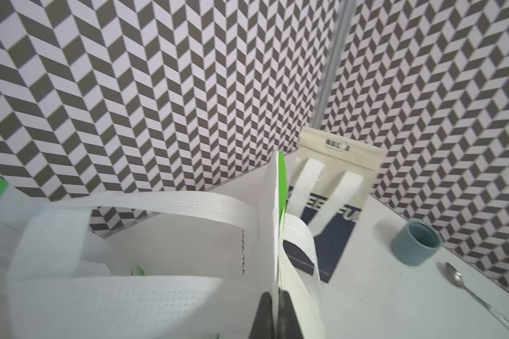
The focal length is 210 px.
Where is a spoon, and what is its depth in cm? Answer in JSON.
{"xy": [455, 278], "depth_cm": 45.1}
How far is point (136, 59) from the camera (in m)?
0.33
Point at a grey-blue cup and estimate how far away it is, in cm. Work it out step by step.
Pixel: (415, 244)
Opposite edges: (400, 261), (431, 226)
Apparent span = √((431 - 400)² + (261 - 226)²) = 47 px
Physical span ≈ 10.1 cm
Depth = focal length · physical span / apparent span = 210 · 10.1 / 47 = 45.1 cm
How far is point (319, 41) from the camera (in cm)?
57.4
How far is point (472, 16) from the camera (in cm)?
40.4
